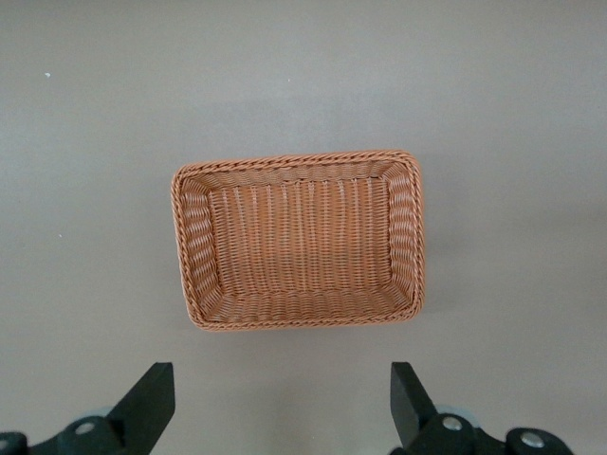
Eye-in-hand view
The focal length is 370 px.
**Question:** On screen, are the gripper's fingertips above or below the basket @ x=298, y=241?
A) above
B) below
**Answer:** B

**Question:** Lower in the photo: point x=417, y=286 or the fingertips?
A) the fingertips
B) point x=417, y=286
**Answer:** A

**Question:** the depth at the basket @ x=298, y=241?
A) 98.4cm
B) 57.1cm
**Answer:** B

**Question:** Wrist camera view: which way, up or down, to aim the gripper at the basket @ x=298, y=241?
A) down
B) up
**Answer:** B

